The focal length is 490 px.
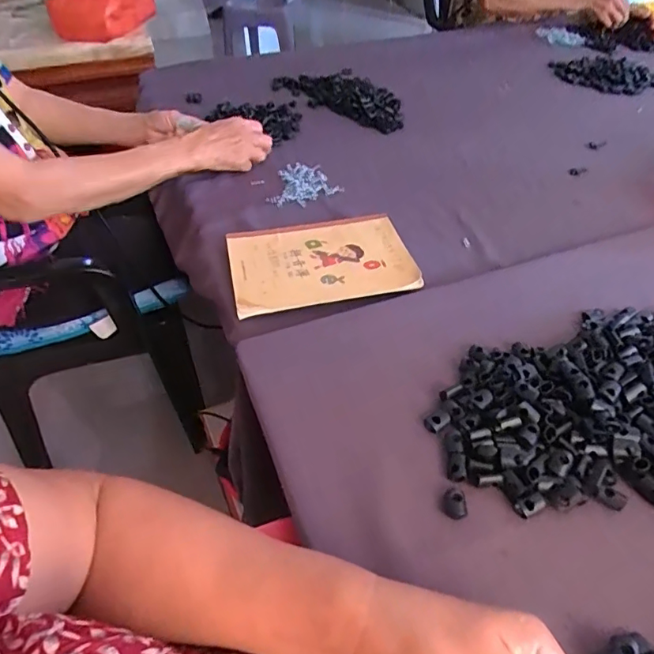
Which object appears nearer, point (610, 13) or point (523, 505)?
point (523, 505)

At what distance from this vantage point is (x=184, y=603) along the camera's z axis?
0.274 meters

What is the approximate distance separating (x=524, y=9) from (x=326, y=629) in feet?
5.612

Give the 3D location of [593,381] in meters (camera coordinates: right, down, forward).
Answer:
(0.226, 0.047, 0.415)

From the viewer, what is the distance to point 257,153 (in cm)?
74.5

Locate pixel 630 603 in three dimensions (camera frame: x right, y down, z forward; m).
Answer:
(0.199, 0.181, 0.320)

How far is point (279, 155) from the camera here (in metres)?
0.806

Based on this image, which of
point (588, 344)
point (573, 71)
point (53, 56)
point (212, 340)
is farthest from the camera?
point (53, 56)

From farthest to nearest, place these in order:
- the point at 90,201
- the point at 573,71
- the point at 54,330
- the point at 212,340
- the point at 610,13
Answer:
the point at 610,13 > the point at 573,71 > the point at 212,340 > the point at 54,330 > the point at 90,201

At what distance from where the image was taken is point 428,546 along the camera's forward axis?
0.350 meters

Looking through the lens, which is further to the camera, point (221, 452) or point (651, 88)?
point (651, 88)

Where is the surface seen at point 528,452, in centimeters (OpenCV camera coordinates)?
(15.6, 9.7, 37.8)

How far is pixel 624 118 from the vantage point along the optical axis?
92.9 centimetres

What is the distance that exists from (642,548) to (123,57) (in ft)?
5.516

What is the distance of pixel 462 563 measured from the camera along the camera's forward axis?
340 mm

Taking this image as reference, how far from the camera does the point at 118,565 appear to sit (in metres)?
0.281

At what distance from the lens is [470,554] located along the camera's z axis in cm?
34.3

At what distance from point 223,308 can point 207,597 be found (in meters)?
0.326

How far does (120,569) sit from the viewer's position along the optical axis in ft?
0.919

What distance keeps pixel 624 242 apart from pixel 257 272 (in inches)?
17.77

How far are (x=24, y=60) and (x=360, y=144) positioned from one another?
1.166 metres

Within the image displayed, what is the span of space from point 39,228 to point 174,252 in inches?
7.42

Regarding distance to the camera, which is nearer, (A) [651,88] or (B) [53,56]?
(A) [651,88]
